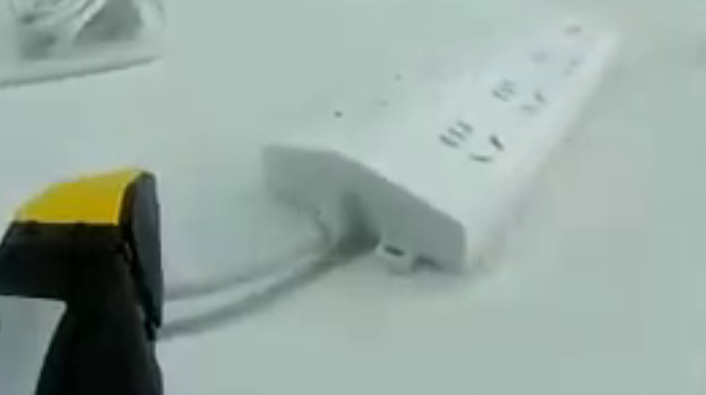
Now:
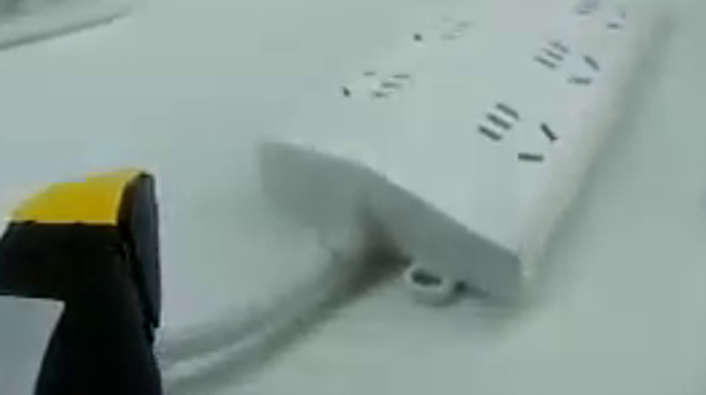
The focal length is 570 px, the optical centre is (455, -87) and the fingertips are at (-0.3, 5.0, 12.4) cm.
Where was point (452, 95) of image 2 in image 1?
[422, 114]
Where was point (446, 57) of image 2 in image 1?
[420, 90]
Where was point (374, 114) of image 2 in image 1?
[359, 128]
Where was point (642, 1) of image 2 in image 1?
[594, 53]
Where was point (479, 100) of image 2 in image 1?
[443, 118]
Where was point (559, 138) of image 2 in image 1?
[508, 147]
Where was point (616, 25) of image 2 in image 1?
[568, 70]
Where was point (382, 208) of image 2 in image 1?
[364, 195]
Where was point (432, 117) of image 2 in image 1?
[405, 131]
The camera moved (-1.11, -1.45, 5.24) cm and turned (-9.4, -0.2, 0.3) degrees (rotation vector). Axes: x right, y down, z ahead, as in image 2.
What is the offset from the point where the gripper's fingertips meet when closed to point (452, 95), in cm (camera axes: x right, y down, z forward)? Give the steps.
In image 1: (422, 114)
Lens distortion: small
Without the rotation = (422, 114) rotated by (9.4, 0.2, -0.3) degrees = (426, 14)
Disparity in y = 14 - 95 = -81 px
Pixels from centre = 14 - (-87) = 101 px
Depth = (focal length * move down - pixels from centre * move ahead) / disparity = (570 * (-1.45) - 101 * 5.24) / (-81) = (-826.5 - 529.24) / (-81) = -1355.74 / (-81) = 16.7 cm
Right of the camera = (x - centre x) * depth / focal length = (452 - 455) * 16.7 / 570 = -0.1 cm
Down from the camera = (y - centre y) * depth / focal length = (95 - (-87)) * 16.7 / 570 = 5.3 cm
Offset = (right, down, depth) - fingertips = (-0.1, 5.3, 16.7) - (-0.3, 5.0, 12.4) = (0.2, 0.3, 4.3) cm
If I closed now, would that point be between the fingertips? no
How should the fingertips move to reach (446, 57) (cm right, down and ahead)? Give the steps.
In image 1: (420, 90)
Lens distortion: small
Without the rotation = (420, 90) rotated by (9.4, 0.2, -0.3) degrees = (424, -8)
Disparity in y = -8 - 57 = -65 px
Pixels from centre = -8 - (-87) = 79 px
Depth = (focal length * move down - pixels from centre * move ahead) / disparity = (570 * (-1.45) - 79 * 5.24) / (-65) = (-826.5 - 413.96) / (-65) = -1240.46 / (-65) = 19.1 cm
Right of the camera = (x - centre x) * depth / focal length = (446 - 455) * 19.1 / 570 = -0.3 cm
Down from the camera = (y - centre y) * depth / focal length = (57 - (-87)) * 19.1 / 570 = 4.8 cm
Offset = (right, down, depth) - fingertips = (-0.3, 4.8, 19.1) - (-0.3, 5.0, 12.4) = (0.0, -0.2, 6.7) cm
If I closed now, would that point be between the fingertips? no
